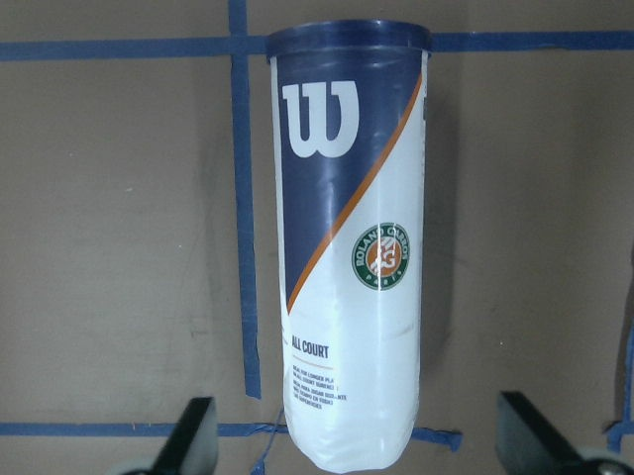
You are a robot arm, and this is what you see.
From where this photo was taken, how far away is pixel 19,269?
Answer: Roughly 28.3 cm from the viewpoint.
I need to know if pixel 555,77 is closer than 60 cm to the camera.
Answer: Yes.
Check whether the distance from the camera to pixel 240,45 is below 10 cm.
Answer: No.
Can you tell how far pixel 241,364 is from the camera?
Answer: 29.5 cm from the camera.
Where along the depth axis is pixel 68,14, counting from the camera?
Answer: Somewhere near 25.3 cm.
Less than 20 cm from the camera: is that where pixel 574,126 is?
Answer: No.
